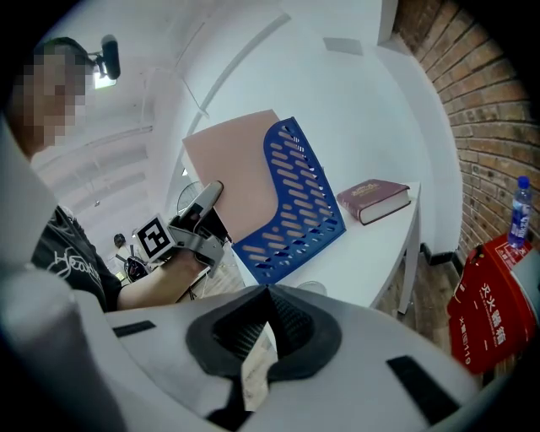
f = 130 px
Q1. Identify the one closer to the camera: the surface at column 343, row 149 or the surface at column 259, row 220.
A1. the surface at column 259, row 220

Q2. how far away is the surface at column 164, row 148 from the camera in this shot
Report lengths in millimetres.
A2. 1699 mm

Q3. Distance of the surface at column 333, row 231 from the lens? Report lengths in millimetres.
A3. 291 mm

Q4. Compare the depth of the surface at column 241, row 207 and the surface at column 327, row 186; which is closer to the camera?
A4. the surface at column 241, row 207

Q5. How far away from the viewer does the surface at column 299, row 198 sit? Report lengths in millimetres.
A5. 260 mm

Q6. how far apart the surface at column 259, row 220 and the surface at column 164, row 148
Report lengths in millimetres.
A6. 2672 mm

